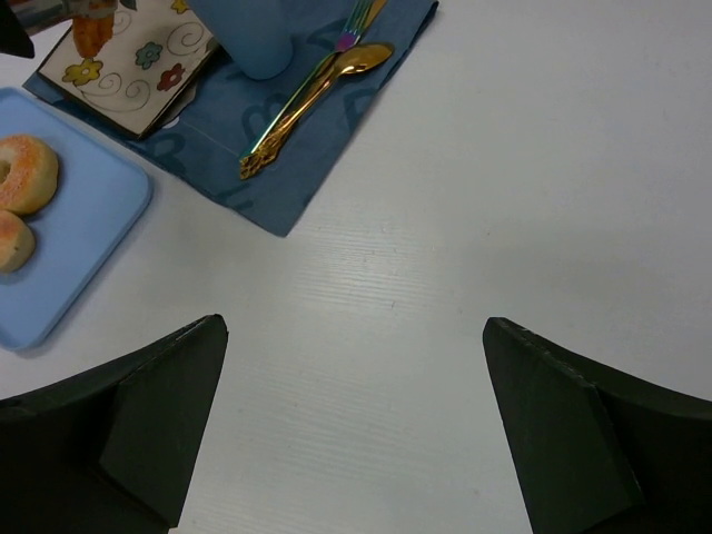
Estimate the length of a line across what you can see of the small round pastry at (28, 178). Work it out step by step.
Physical size ~ 8.6 cm
Opposite edges: (28, 136), (28, 214)
Apparent size = 214 - 136 = 78 px
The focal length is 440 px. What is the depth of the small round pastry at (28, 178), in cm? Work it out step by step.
Distance = focal length * physical size / apparent size = 440 * 8.6 / 78 = 48.5 cm
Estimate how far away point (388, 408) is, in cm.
33.6
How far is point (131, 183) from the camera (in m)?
0.46
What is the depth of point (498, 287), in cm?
34.5
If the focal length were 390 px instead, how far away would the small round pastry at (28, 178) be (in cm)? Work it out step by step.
Distance = focal length * physical size / apparent size = 390 * 8.6 / 78 = 43.0 cm
